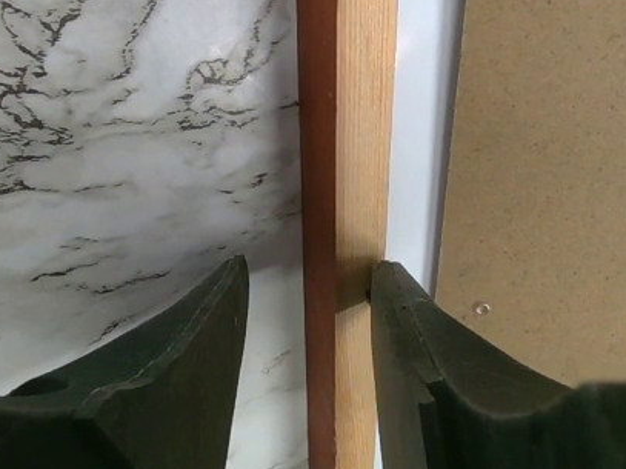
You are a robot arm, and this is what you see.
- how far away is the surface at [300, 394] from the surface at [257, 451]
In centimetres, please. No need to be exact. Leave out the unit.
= 2
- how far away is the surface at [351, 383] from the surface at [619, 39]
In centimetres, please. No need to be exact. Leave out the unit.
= 12
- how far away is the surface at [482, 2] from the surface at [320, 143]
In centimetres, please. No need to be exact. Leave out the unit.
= 6
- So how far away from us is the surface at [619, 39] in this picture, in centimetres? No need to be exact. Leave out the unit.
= 16
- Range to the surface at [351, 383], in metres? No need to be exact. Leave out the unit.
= 0.17
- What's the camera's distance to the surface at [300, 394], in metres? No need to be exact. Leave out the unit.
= 0.19
